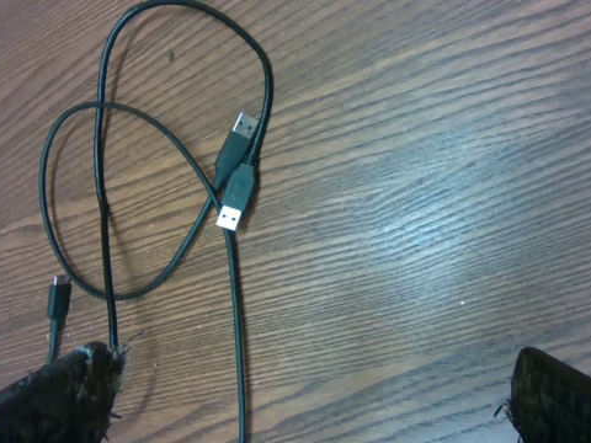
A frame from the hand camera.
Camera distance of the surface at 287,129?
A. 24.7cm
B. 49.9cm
A
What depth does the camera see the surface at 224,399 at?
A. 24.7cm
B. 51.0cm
A
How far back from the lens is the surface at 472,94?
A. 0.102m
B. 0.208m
B
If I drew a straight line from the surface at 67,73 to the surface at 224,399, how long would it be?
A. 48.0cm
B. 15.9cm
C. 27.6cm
C
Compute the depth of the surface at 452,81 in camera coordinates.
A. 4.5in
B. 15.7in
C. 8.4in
C
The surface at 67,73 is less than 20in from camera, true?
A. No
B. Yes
B
